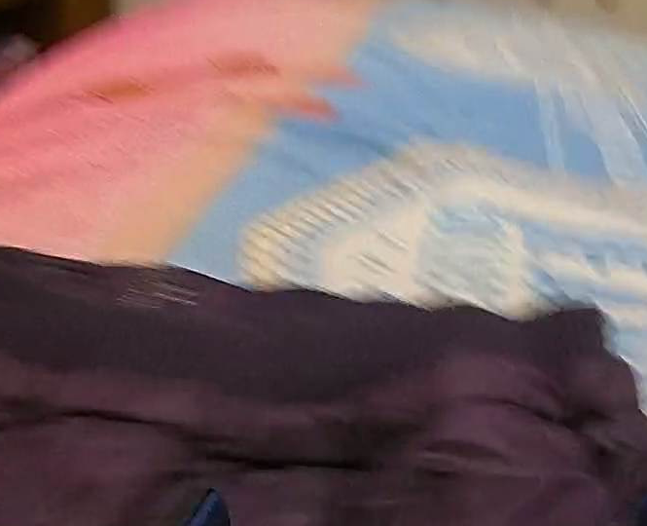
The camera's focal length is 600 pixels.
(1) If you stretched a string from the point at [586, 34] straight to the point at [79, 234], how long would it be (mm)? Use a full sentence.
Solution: Between the point at [586, 34] and the point at [79, 234], the distance is 921mm.
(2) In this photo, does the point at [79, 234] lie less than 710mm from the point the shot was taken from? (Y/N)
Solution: Y
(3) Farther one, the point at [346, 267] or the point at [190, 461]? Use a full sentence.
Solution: In terms of distance to the camera, between the point at [346, 267] and the point at [190, 461] the larger belongs to the point at [346, 267].
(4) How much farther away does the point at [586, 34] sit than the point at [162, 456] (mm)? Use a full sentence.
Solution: The front-to-back separation from the point at [162, 456] back to the point at [586, 34] is 729mm.
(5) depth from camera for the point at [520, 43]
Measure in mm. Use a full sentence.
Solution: The point at [520, 43] appears at a camera distance of 812mm.
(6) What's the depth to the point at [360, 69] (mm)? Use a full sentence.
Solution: The range from the camera to the point at [360, 69] is 641mm.
